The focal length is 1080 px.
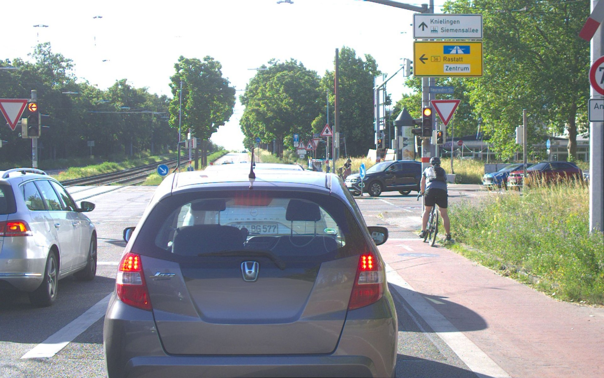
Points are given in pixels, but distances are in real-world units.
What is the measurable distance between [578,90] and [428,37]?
48398 millimetres

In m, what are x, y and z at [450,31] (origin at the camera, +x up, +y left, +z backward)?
(4.25, -4.19, -29.91)

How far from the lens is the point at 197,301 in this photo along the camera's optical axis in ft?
18.5

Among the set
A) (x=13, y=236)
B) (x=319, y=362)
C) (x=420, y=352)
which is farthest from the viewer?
(x=13, y=236)

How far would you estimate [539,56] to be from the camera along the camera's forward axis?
243ft

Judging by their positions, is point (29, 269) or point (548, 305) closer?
point (29, 269)

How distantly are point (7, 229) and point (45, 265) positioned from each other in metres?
0.60

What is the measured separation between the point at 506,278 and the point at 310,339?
9847mm

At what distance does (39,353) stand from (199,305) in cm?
348

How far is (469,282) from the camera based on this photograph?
1473 cm

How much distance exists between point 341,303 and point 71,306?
6.89m

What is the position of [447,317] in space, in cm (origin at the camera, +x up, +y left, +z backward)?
(-137, -154, -1125)

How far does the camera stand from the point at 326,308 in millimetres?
5772

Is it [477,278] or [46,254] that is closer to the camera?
[46,254]

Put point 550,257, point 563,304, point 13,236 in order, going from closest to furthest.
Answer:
1. point 13,236
2. point 563,304
3. point 550,257

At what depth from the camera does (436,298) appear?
1284 centimetres

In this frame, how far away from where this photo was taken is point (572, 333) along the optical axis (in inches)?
404

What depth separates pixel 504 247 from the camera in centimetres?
1738

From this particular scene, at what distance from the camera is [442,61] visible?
1178 inches

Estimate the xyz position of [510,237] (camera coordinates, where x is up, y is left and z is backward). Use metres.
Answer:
(-0.78, -3.18, -16.28)

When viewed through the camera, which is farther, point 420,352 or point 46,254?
point 46,254

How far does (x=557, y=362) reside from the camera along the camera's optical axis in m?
8.75

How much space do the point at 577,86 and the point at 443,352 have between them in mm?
67443
